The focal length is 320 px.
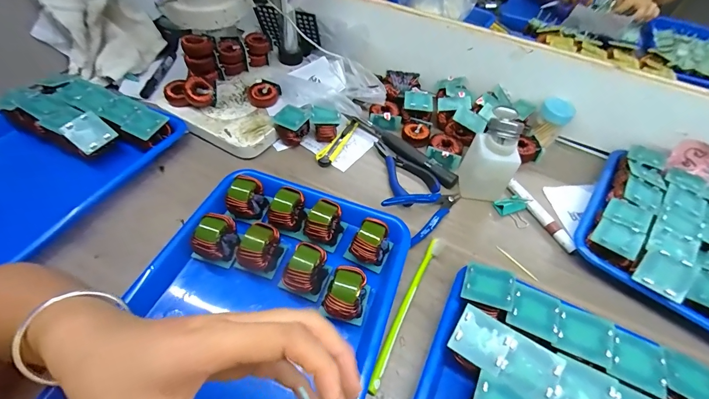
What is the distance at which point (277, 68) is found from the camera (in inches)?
23.70

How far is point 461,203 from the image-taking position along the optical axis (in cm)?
45.8

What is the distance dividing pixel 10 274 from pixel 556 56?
26.58 inches

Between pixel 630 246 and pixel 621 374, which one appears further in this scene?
pixel 630 246

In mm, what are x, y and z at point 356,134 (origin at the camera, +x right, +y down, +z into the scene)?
(4, -105, 528)

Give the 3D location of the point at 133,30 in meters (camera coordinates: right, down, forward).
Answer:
(-0.405, -0.309, 0.593)

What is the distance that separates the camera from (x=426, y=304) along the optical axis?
1.186ft

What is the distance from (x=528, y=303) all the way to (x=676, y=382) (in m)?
0.13

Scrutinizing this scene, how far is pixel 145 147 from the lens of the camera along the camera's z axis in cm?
43.3

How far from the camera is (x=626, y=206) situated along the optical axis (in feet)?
1.35

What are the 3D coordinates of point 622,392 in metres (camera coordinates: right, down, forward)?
(0.226, 0.163, 0.273)

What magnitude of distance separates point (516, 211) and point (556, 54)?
24.9 centimetres

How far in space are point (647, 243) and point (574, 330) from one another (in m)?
0.16

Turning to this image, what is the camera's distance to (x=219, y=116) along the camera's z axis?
1.638ft

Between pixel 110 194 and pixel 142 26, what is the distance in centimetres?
36.4

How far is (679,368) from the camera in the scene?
290 millimetres

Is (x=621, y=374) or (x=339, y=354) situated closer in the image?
(x=339, y=354)

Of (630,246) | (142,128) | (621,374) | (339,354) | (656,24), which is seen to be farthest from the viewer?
(656,24)

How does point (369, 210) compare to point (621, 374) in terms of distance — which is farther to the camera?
point (369, 210)

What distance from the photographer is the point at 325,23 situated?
0.60 meters

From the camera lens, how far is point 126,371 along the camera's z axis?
142 mm

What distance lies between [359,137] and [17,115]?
48.3 cm

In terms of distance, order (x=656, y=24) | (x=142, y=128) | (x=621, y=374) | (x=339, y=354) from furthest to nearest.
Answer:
(x=656, y=24)
(x=142, y=128)
(x=621, y=374)
(x=339, y=354)
